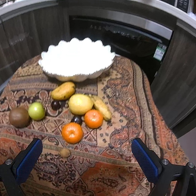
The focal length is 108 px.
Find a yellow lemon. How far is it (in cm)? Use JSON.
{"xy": [80, 104], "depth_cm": 26.4}
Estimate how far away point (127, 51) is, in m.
0.493
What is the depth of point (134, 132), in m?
0.250
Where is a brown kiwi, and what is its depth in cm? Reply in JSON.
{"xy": [19, 117], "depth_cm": 24.4}
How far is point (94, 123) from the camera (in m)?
0.252
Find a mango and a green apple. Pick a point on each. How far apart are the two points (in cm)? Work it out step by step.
Mango: at (63, 90), depth ≈ 30.5 cm
Green apple: at (36, 110), depth ≈ 25.9 cm
Difference in the image plane ≈ 8.5 cm
Depth difference = 30.5 - 25.9 = 4.6 cm
Total distance = √(difference in the image plane² + depth difference²) = √(8.5² + 4.6²) = 9.7 cm
